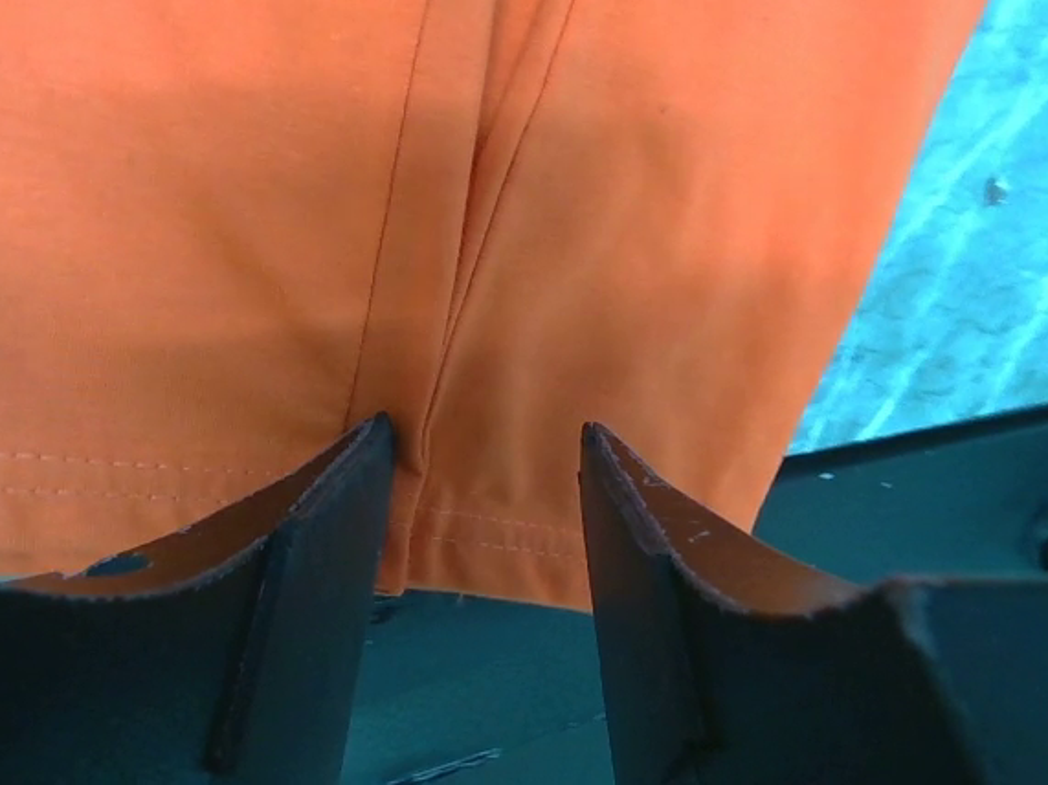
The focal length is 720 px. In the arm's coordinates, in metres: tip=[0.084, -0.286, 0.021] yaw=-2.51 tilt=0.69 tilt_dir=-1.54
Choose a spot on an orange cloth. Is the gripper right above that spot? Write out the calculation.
Orange cloth: at (507, 175)
Going straight down, the gripper lands at: (461, 412)
Error right in the picture ≈ 0.012 m
Error up in the picture ≈ 0.051 m
Picture right, in the arm's axes = (cos(yaw), sin(yaw)) = (cos(-2.51), sin(-2.51)) = (-0.807, -0.590)
Picture up, in the arm's axes = (-sin(yaw), cos(yaw)) = (0.590, -0.807)
Move = error right × picture right + error up × picture up = 0.012 × (-0.807, -0.590) + 0.051 × (0.590, -0.807) = (0.020, -0.048) m
Target = tip + move = (0.084, -0.286) + (0.020, -0.048) = (0.104, -0.334) m
Length of the move = √(0.020² + (-0.048)²) = 0.052 m
Lined up (within 0.02 m)? 0.052 ≥ 0.02, so no
